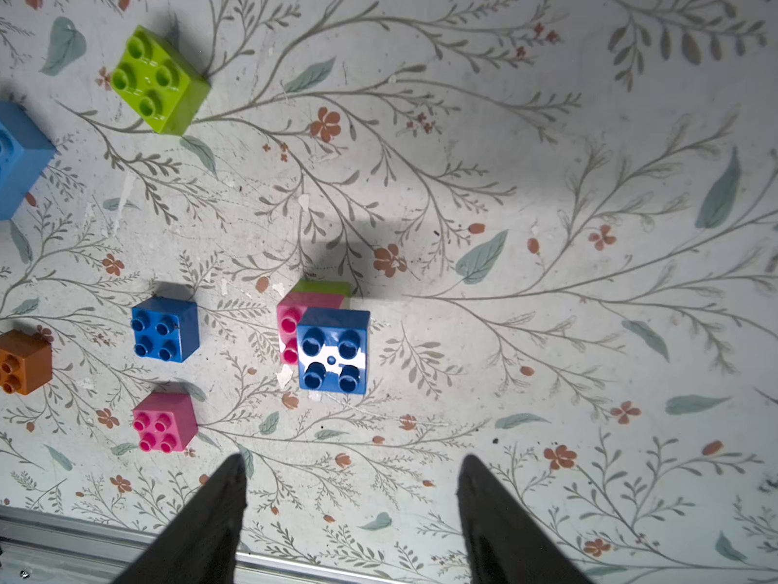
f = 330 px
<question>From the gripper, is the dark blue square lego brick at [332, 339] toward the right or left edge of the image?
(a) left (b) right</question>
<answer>(a)</answer>
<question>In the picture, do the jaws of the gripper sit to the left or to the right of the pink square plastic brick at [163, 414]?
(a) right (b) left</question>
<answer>(a)</answer>
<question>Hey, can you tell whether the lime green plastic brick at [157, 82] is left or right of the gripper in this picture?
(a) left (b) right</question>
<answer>(a)</answer>
